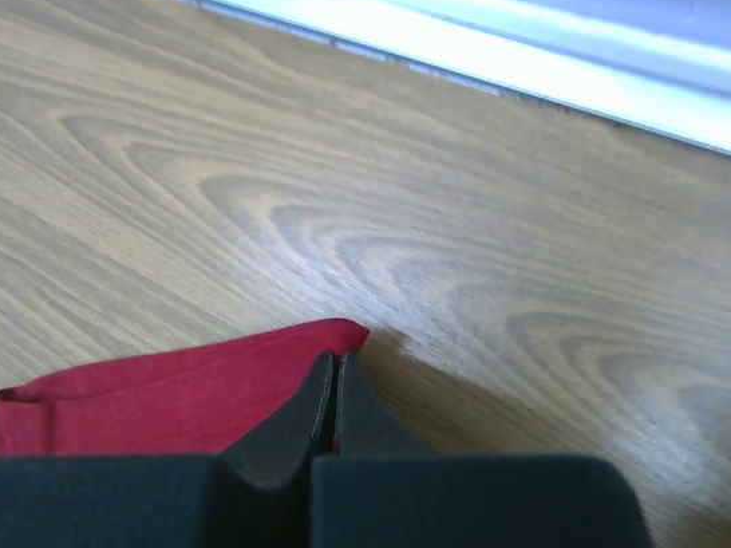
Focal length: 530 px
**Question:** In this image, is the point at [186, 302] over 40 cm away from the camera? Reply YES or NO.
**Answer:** NO

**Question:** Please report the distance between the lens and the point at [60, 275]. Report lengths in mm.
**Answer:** around 227 mm

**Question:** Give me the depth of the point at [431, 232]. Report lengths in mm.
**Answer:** around 167 mm

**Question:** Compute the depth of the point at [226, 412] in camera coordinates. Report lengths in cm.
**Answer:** around 18.1 cm

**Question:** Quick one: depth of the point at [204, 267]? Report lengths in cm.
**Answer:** around 19.8 cm

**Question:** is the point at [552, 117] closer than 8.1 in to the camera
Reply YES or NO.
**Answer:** YES

